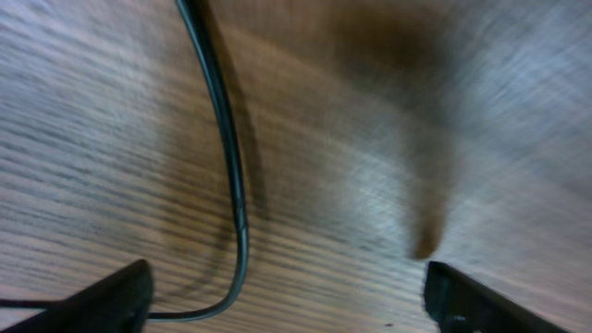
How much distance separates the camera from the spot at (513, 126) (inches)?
2.5 inches
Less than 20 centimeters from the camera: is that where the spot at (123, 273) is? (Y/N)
Y
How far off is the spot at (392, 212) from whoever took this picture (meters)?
0.083 meters
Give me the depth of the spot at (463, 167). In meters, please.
0.072 meters
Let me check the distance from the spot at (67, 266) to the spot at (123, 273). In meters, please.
0.055 meters
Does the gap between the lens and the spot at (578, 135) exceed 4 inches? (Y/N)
N
